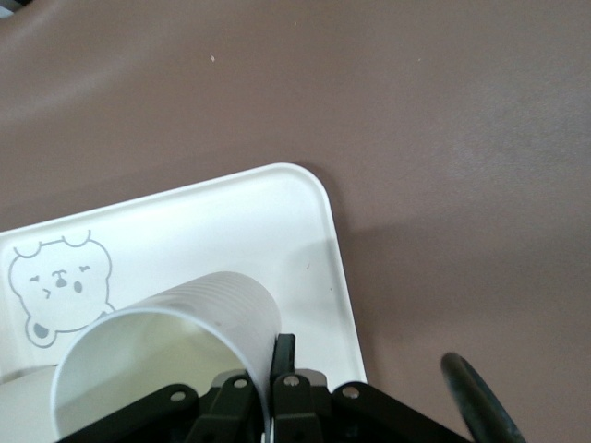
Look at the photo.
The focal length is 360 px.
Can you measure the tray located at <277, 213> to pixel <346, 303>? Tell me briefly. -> The real-world distance between the tray located at <277, 213> and pixel <346, 303> is approximately 0.079 m.
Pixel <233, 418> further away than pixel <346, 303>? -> No
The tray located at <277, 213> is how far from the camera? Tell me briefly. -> The range from the camera to the tray located at <277, 213> is 0.256 m.
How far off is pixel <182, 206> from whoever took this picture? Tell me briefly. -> The distance from the camera to pixel <182, 206> is 0.272 m.
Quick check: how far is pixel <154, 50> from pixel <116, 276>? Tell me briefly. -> From pixel <154, 50> to pixel <116, 276> it is 0.181 m.
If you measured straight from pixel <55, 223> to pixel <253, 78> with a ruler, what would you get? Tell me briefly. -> The 3D distance between pixel <55, 223> and pixel <253, 78> comes to 0.202 m.
